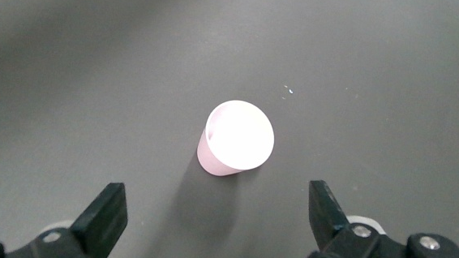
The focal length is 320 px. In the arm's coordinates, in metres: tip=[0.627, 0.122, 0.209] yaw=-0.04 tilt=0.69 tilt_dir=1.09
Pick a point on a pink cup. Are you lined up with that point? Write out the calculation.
Pink cup: at (237, 141)
Spot straight below the gripper: (166, 236)
Offset right in the picture: about 0.067 m
Offset up in the picture: about 0.099 m
Picture right, in the arm's axes = (cos(yaw), sin(yaw)) = (cos(-0.04), sin(-0.04)) = (0.999, -0.040)
Picture up, in the arm's axes = (-sin(yaw), cos(yaw)) = (0.040, 0.999)
Move = offset right * picture right + offset up * picture up = 0.067 * (0.999, -0.040) + 0.099 * (0.040, 0.999) = (0.071, 0.096) m
Target = tip + move = (0.627, 0.122) + (0.071, 0.096) = (0.698, 0.218) m
Length of the move = sqrt(0.071^2 + 0.096^2) = 0.119 m
Lined up (within 0.02 m)? 0.119 >= 0.02, so no
